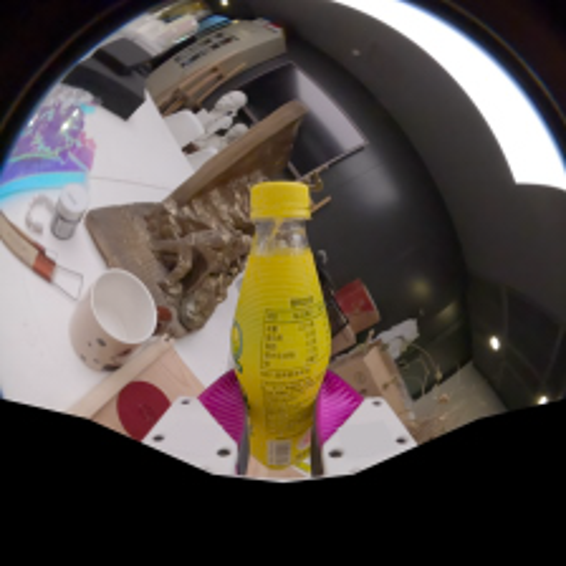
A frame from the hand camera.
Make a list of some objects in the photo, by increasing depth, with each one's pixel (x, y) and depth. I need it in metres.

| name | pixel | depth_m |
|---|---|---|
| white paper cup | [117, 314] | 0.222 |
| brown carved sculpture | [190, 246] | 0.318 |
| cardboard box | [372, 370] | 0.719 |
| white figurine | [228, 104] | 1.640 |
| black monitor | [327, 135] | 1.872 |
| cardboard box | [355, 299] | 1.973 |

